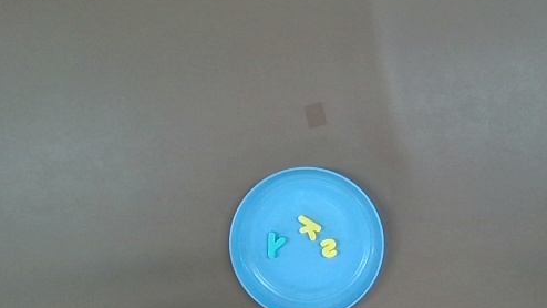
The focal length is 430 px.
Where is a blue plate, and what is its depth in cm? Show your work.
Location: (306, 243)
Edges: (229, 243), (383, 243)
Apparent size = 383 - 229 = 154 px
Physical size: about 19.8 cm
Distance from the camera = focal length * physical size / apparent size = 430 * 19.8 / 154 = 55.3 cm
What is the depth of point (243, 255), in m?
0.56
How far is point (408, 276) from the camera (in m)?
0.57
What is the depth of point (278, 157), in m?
0.57
